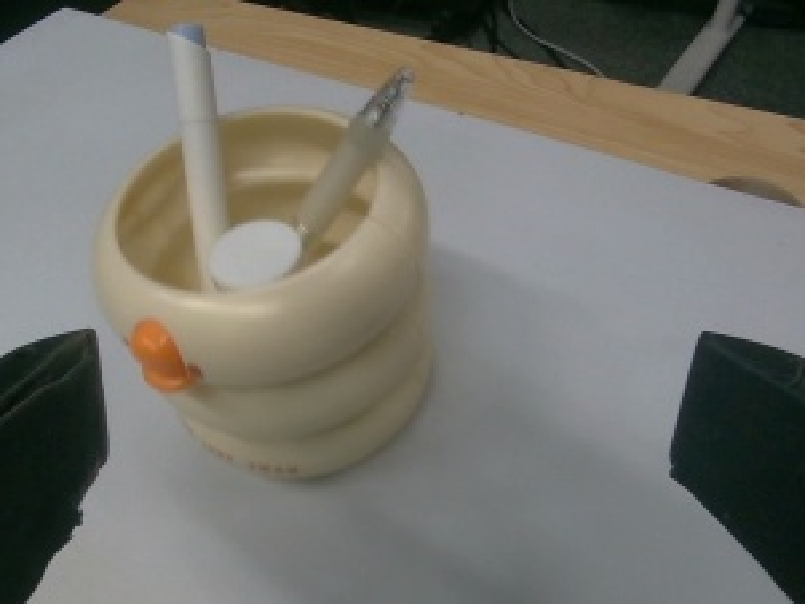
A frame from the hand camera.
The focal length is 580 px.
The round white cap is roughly 2.3 centimetres across.
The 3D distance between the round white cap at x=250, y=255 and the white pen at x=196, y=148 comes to 5.0 centimetres.
